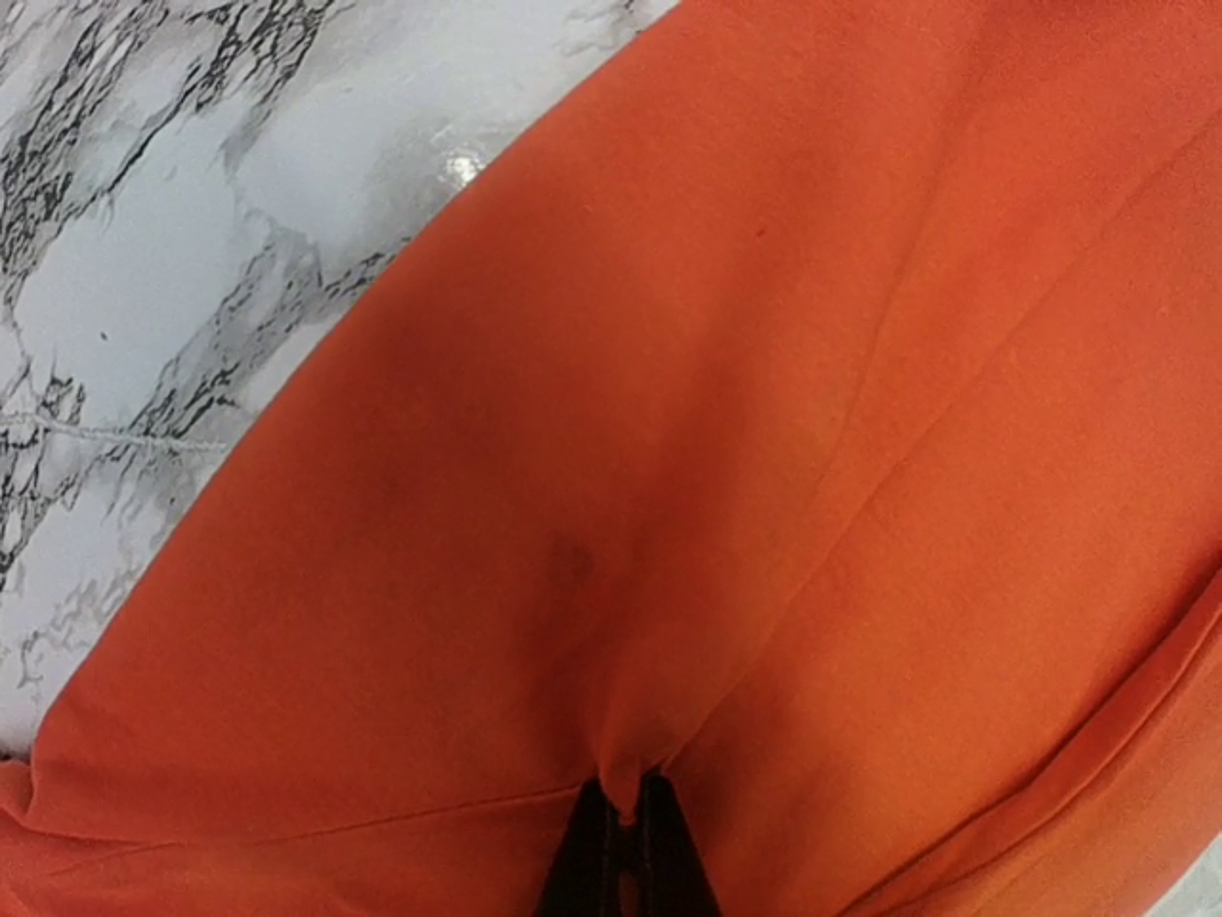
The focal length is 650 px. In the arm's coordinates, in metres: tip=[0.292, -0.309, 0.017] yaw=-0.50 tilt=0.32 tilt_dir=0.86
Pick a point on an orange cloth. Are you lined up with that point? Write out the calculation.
Orange cloth: at (766, 449)
Where the gripper would land: (626, 787)
Error right in the image ≈ 0.021 m
Error up in the image ≈ 0.056 m
Image right, in the arm's axes = (cos(yaw), sin(yaw)) = (cos(-0.50), sin(-0.50)) = (0.878, -0.479)
Image up, in the arm's axes = (-sin(yaw), cos(yaw)) = (0.479, 0.878)
Move = error right · image right + error up · image up = 0.021 · (0.878, -0.479) + 0.056 · (0.479, 0.878) = (0.045, 0.039) m
New position = tip + move = (0.292, -0.309) + (0.045, 0.039) = (0.337, -0.270) m
Length of the move = √(0.045² + 0.039²) = 0.060 m
Lined up (within 0.02 m)? 0.060 ≥ 0.02, so no
